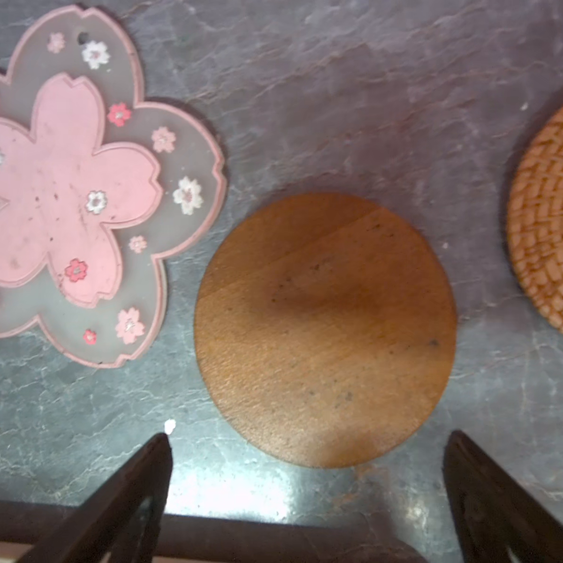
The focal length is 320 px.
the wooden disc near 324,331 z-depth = 13.2cm.
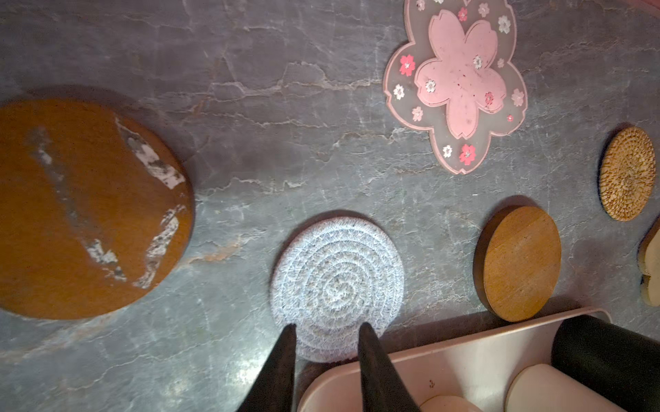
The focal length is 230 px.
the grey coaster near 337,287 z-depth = 18.0cm.
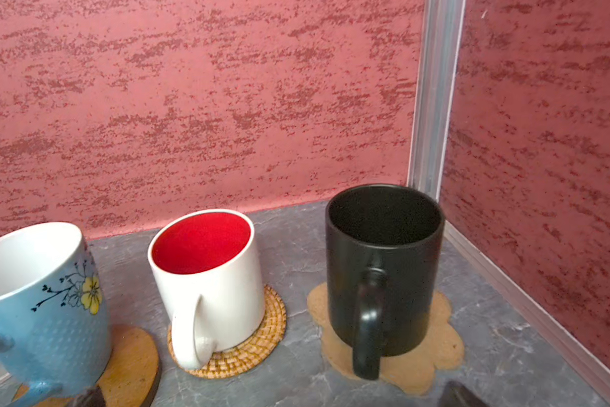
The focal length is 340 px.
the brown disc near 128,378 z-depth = 26.4cm.
